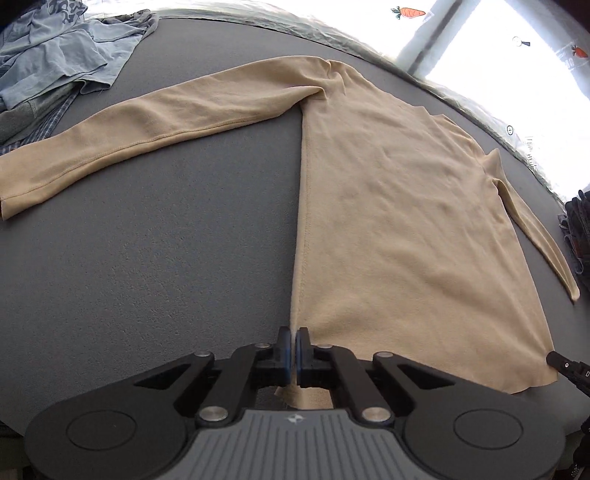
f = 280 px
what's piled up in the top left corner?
some folded or crumpled clothes
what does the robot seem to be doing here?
it looks like it's folding or flattening a long-sleeved shirt.
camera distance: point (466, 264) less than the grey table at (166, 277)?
no
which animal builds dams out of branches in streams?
a beaver
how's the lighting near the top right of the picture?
very bright and washed out
